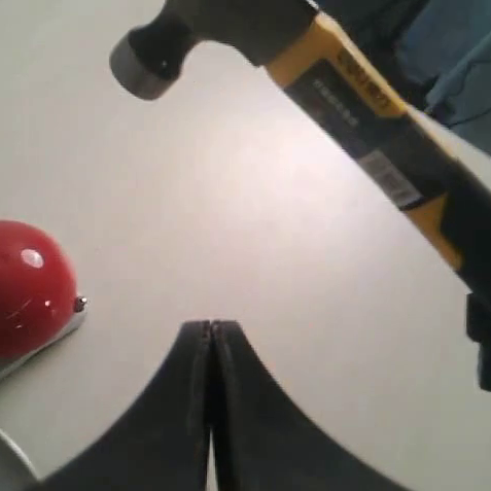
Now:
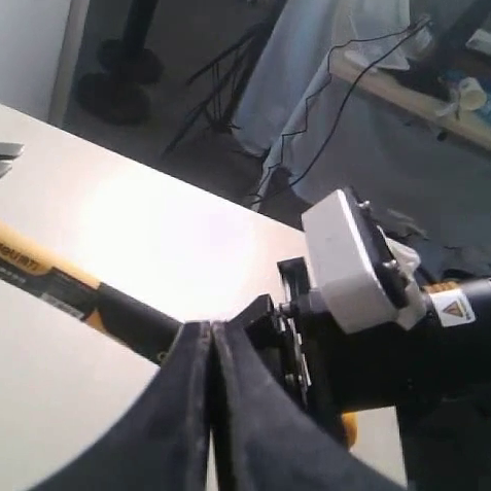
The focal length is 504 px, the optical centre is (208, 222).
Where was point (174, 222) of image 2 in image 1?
hidden
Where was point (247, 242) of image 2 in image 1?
hidden
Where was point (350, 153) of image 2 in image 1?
out of view
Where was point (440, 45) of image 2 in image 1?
out of view
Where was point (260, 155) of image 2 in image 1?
[424, 85]
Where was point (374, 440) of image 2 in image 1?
out of view
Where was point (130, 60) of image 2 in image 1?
out of view
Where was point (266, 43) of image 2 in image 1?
out of view
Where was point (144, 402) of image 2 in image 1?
on the gripper
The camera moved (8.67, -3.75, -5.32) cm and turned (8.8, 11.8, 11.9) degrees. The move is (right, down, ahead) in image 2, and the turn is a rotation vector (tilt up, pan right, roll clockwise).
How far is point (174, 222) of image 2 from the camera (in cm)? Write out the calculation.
In image 1: hidden, so can't triangulate
Depth by eye ≈ 67.2 cm
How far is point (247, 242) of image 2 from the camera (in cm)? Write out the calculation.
In image 1: hidden, so can't triangulate
Depth by eye ≈ 69.9 cm
